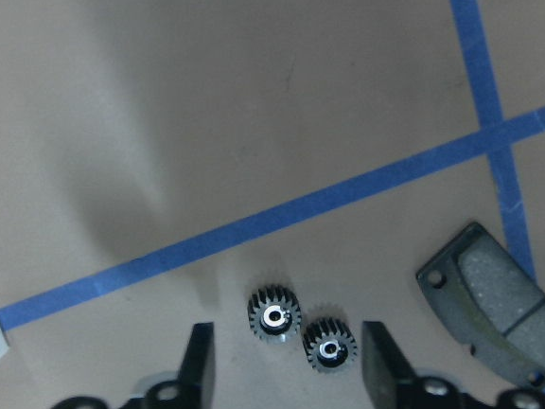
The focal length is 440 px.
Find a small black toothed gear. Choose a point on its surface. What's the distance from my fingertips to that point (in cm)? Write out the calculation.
Where the fingertips would meet: at (287, 345), depth ≈ 16.0 cm
Small black toothed gear: at (274, 311), depth ≈ 18.1 cm
Forward = object depth - fingertip depth = 18.1 - 16.0 = 2.1 cm
Right of the fingertips ≈ -0.4 cm
Down from the fingertips ≈ -0.7 cm
Straight-line distance = √(forward² + right² + down²) = √(2.1² + (-0.4)² + (-0.7)²) = 2.2 cm
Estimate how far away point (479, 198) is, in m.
0.181
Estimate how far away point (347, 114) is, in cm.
16.8
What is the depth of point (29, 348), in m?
0.180
